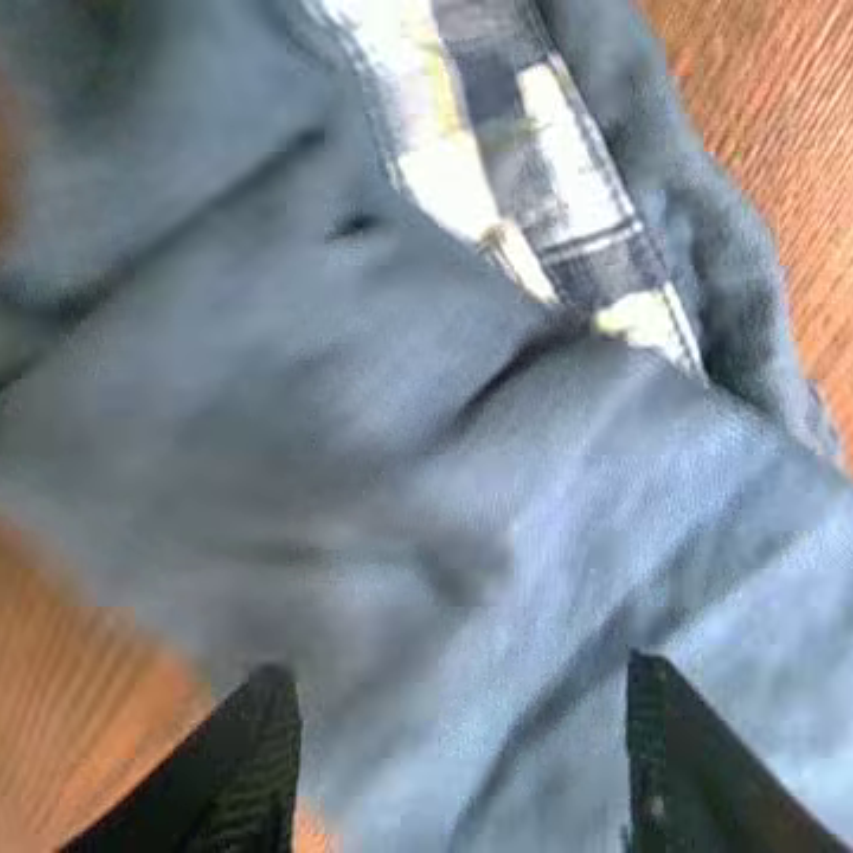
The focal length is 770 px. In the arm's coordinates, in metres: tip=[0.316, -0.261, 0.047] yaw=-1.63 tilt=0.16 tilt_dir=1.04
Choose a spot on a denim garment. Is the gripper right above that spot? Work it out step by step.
Denim garment: at (463, 427)
Going straight down, the gripper lands at: (458, 575)
Error right in the image ≈ 0.001 m
Error up in the image ≈ 0.024 m
Image right, in the arm's axes = (cos(yaw), sin(yaw)) = (cos(-1.63), sin(-1.63)) = (-0.059, -0.998)
Image up, in the arm's axes = (-sin(yaw), cos(yaw)) = (0.998, -0.059)
Move = error right × image right + error up × image up = 0.001 × (-0.059, -0.998) + 0.024 × (0.998, -0.059) = (0.024, -0.002) m
New position = tip + move = (0.316, -0.261) + (0.024, -0.002) = (0.340, -0.263) m
Length of the move = √(0.024² + (-0.002)²) = 0.024 m
Lined up (within 0.02 m)? 0.024 ≥ 0.02, so no
